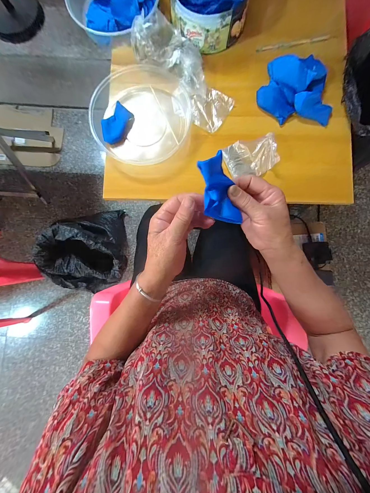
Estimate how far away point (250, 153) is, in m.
0.41
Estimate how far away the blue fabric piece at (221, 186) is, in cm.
22.9
